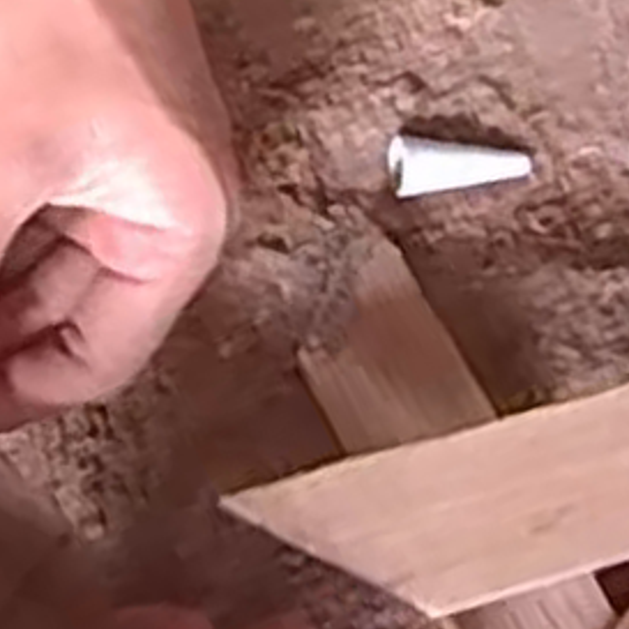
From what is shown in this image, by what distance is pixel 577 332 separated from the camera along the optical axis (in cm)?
42.4

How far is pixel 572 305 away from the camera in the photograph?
0.427 m

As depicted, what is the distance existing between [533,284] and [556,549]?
0.095 m

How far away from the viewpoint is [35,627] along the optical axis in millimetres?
340

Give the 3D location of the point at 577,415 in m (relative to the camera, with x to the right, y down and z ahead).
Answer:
(0.058, 0.022, 0.362)

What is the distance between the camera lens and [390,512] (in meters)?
0.346

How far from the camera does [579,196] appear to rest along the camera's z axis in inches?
17.35

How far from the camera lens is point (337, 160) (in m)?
0.437

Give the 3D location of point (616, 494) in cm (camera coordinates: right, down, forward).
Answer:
(6.5, 3.9, 35.9)

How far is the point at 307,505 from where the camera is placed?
345 millimetres

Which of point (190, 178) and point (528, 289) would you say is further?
point (528, 289)

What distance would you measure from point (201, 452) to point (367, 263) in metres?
0.064

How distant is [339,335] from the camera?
0.404 meters

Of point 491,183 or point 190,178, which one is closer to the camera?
point 190,178

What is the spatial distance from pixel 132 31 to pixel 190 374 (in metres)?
0.105

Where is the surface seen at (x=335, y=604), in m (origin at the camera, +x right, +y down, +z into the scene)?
(0.005, 0.071, 0.396)

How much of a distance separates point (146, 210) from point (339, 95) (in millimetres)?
103

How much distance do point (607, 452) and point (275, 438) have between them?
0.086 meters

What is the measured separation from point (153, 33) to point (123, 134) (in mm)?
24

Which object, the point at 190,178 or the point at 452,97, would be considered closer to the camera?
the point at 190,178

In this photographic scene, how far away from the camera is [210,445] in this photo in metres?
0.400
